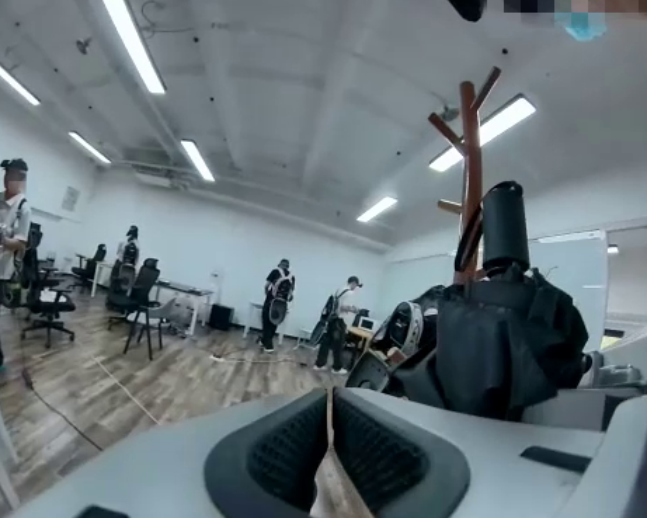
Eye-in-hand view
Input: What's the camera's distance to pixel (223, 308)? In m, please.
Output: Close to 4.420 m.
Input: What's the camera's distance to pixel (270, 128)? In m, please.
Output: Close to 3.596 m.
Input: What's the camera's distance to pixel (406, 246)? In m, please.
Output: Close to 4.658 m.
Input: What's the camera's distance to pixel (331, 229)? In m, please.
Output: Close to 5.278 m.
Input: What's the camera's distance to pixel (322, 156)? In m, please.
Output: Close to 4.043 m.
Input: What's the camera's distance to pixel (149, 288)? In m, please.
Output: Close to 2.976 m.
